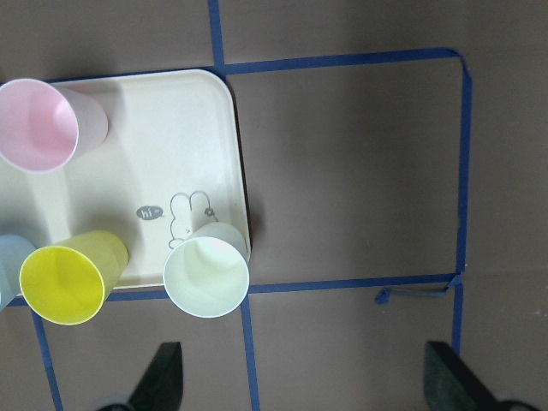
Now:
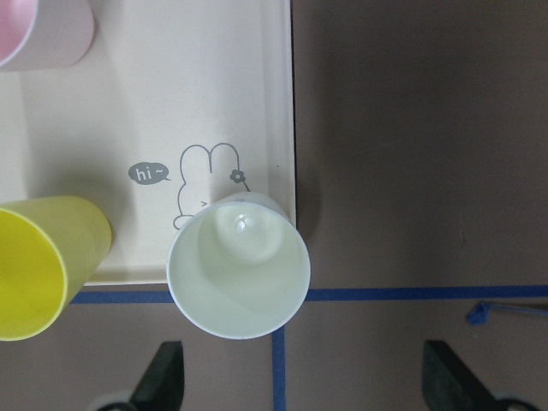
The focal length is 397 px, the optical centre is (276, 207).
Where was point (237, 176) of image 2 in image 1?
[209, 212]
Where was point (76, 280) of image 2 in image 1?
[108, 286]
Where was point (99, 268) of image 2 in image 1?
[121, 277]
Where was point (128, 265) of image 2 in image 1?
[140, 274]
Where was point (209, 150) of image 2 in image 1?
[189, 196]
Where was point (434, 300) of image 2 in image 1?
[351, 288]
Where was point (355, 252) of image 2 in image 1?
[293, 258]
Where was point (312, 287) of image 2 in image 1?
[266, 283]
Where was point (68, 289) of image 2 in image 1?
[104, 293]
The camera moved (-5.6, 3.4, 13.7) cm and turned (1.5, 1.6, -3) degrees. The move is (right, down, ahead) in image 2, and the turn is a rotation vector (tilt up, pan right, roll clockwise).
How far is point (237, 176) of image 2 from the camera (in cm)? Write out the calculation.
In image 1: (209, 212)
Lens distortion: small
Without the rotation = (209, 212) rotated by (-1.5, -1.6, 3) degrees = (197, 219)
Disparity in y = 219 - 176 = 43 px
Pixels from centre = 219 - 207 = 12 px
Depth = (focal length * move down - pixels from centre * move ahead) / disparity = (397 * 3.4 - 12 * 13.7) / 43 = (1349.8 - 164.4) / 43 = 1185.4 / 43 = 27.6 cm
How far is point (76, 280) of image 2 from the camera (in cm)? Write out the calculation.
In image 1: (108, 286)
Lens distortion: small
Without the rotation = (108, 286) rotated by (-1.5, -1.6, 3) degrees = (90, 289)
Disparity in x = 90 - 76 = 14 px
Pixels from centre = 90 - 276 = -186 px
Depth = (focal length * move right - pixels from centre * move ahead) / disparity = (397 * (-5.6) - (-186) * 13.7) / 14 = (-2223.2 - (-2548.2)) / 14 = 325 / 14 = 23.2 cm
